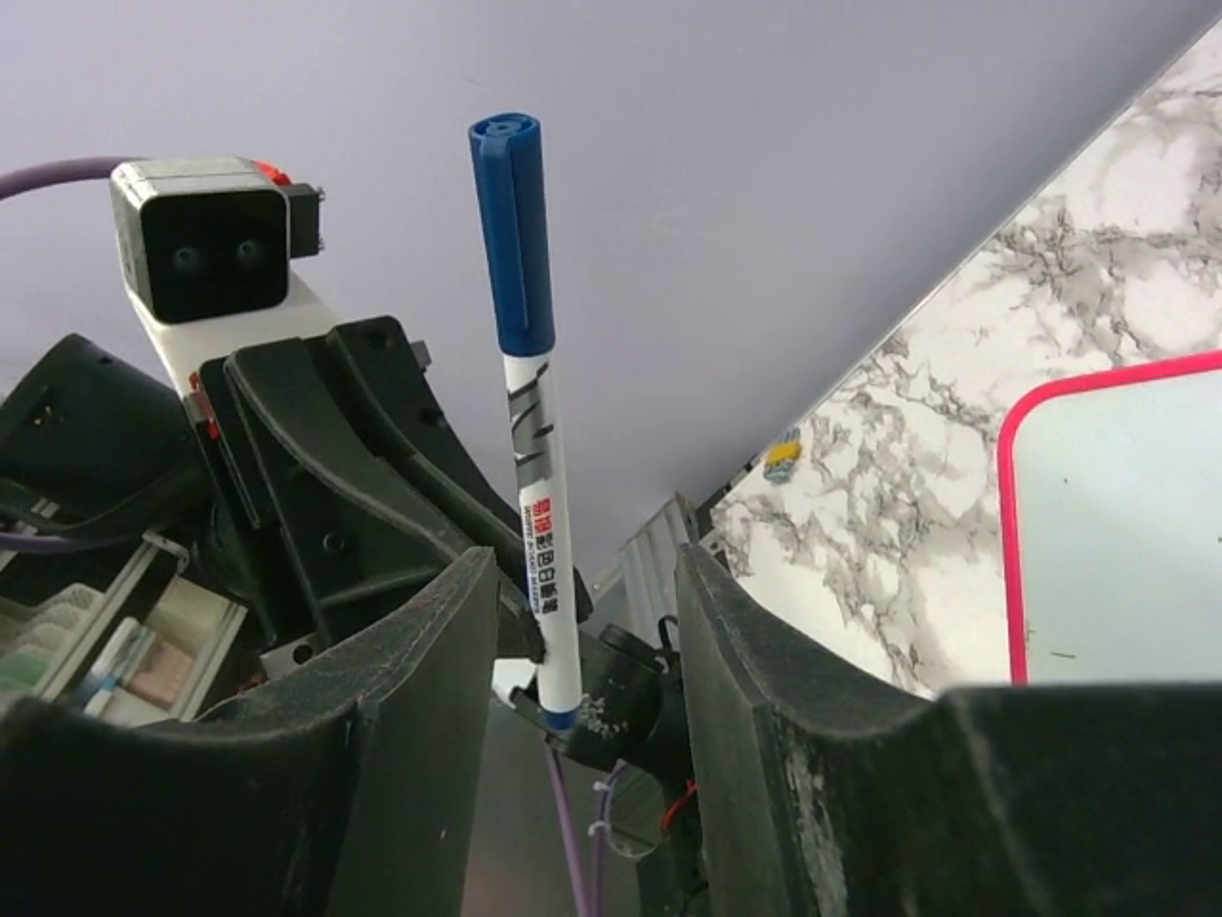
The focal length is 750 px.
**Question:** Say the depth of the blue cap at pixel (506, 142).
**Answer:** approx. 0.121 meters

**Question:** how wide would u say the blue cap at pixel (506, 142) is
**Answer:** approx. 0.011 meters

